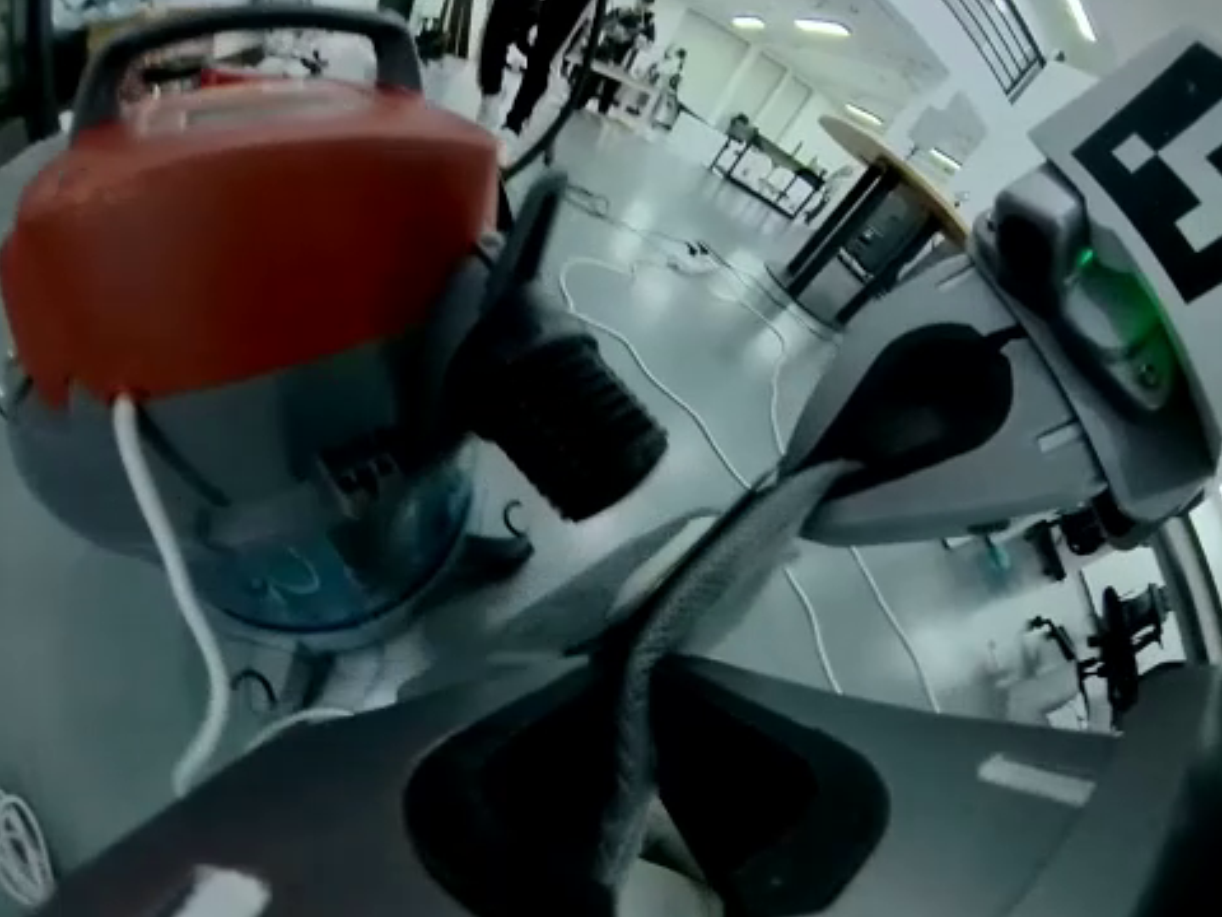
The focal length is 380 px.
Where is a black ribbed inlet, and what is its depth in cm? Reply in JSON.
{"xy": [558, 411], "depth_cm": 11.9}
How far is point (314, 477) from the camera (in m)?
0.125
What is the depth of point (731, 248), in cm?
171.5
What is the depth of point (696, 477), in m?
0.711
